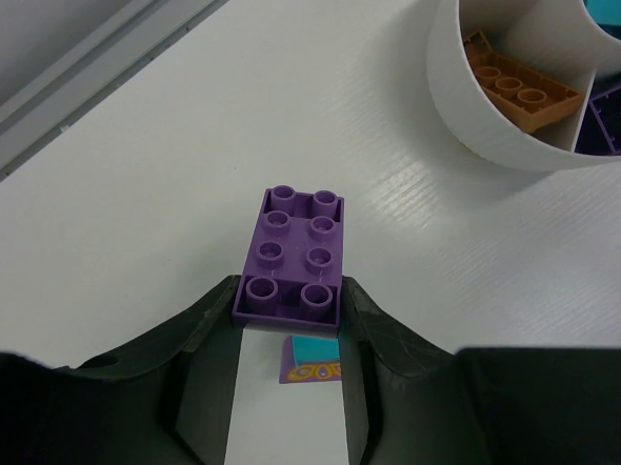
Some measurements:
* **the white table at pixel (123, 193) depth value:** 309 mm
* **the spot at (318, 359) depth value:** 252 mm
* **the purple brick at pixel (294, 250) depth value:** 135 mm
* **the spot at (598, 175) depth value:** 291 mm
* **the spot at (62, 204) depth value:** 311 mm
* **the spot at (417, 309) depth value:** 300 mm
